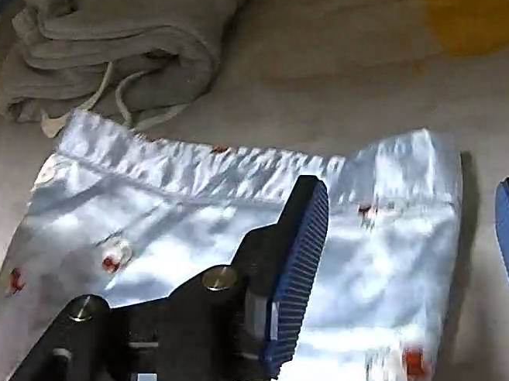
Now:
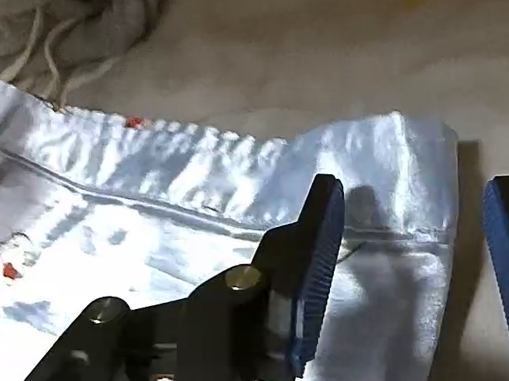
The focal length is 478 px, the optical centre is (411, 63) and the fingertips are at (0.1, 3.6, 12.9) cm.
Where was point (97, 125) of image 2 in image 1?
[186, 152]
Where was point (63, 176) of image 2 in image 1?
[159, 190]
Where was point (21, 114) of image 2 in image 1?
[118, 142]
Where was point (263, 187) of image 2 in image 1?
[334, 186]
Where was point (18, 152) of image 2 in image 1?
[117, 171]
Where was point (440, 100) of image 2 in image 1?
[444, 128]
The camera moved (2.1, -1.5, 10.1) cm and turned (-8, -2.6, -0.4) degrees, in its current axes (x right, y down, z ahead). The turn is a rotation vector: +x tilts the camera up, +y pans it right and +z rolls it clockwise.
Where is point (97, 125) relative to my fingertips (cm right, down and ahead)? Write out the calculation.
Same point in image 1: (186, 152)
Lens distortion: too large to triangulate
Estimated depth ~ 18.9 cm
Right of the camera ~ -14.9 cm
Down from the camera ~ 3.0 cm
From the fingertips = (right, down, depth) - fingertips = (-14.9, 3.0, 18.9) - (0.1, 3.6, 12.9) = (-15.0, -0.6, 6.0) cm
If I closed now, would that point be between the fingertips? no
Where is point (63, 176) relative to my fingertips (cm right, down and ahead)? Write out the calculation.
Same point in image 1: (159, 190)
Lens distortion: too large to triangulate
Estimated depth ~ 17.6 cm
Right of the camera ~ -16.4 cm
Down from the camera ~ 5.4 cm
From the fingertips = (right, down, depth) - fingertips = (-16.4, 5.4, 17.6) - (0.1, 3.6, 12.9) = (-16.5, 1.8, 4.7) cm
If I closed now, would that point be between the fingertips? no
